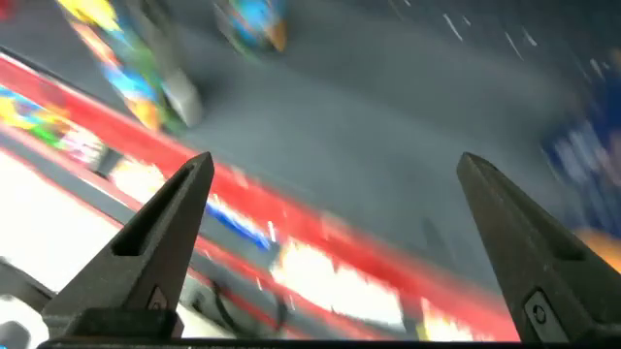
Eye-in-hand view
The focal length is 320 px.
> Depth-wise, point 504,117 or point 327,184: which comes first? Tell me briefly.
For point 504,117 versus point 327,184, closer to the camera is point 327,184.
> Depth estimate for point 285,221, please. Give it in m. Tell me briefly.
Seen from the camera, point 285,221 lies at a depth of 0.29 meters.
> Guess how far point 573,110 is from the lens. Give it in m. Tell me briefly.
The camera sees point 573,110 at a depth of 0.33 meters.
> Depth check: which is nearer the camera, point 393,51 or point 521,144? Tell me briefly.
Between point 521,144 and point 393,51, the nearer to the camera turns out to be point 521,144.
> I'm checking: point 330,175 further than 0.7 meters from the camera?
Nope
> Say how far point 573,110 is from point 504,117. Give it in m. Tell me briefly.
The vector from point 573,110 to point 504,117 has a length of 0.08 meters.
> Taking depth into account, what's the distance between point 327,184 and point 330,175 (m)? Tell me briefly.
distance from point 327,184 to point 330,175 is roughly 0.01 meters
> Say how far point 285,221 is from point 521,144. Give it in m. Tell me briefly.
A straight line from point 285,221 to point 521,144 would be 0.24 meters long.
